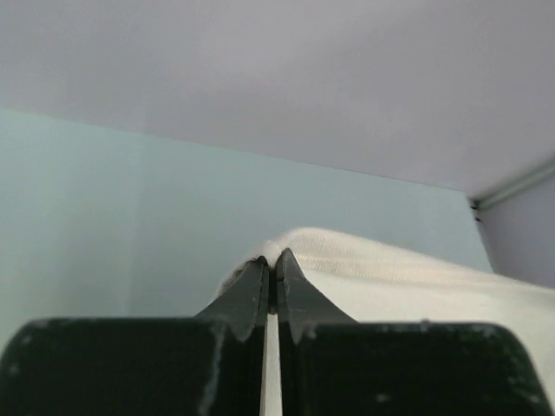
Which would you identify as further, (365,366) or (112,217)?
(112,217)

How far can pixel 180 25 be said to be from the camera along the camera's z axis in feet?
1.29

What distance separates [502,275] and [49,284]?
84.6 centimetres

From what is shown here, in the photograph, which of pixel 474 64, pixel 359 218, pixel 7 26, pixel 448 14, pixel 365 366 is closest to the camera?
pixel 365 366

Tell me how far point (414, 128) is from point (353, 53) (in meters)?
0.20

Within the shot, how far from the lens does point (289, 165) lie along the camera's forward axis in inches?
24.70

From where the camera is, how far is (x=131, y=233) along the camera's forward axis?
46.1 cm

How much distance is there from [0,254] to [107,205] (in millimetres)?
124

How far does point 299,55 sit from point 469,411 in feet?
1.52

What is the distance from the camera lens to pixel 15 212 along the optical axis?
1.365 ft

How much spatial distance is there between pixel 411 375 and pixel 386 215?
0.67 m

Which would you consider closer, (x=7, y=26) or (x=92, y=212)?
(x=7, y=26)

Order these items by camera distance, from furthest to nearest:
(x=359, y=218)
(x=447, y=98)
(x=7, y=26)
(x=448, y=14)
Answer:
(x=359, y=218), (x=447, y=98), (x=448, y=14), (x=7, y=26)

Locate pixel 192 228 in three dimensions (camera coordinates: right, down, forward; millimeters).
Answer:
(-117, 29, 499)

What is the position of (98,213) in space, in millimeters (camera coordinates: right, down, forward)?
(-227, 6, 455)

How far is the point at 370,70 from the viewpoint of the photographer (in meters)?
0.48

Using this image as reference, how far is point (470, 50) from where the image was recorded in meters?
0.47

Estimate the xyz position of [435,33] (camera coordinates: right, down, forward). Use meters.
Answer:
(0.191, -0.212, 0.438)

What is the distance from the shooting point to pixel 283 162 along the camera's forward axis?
2.052ft

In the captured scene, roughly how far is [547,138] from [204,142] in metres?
0.62

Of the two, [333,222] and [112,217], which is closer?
[112,217]

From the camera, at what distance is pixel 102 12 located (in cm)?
37.3

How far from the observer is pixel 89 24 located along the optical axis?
1.256 feet
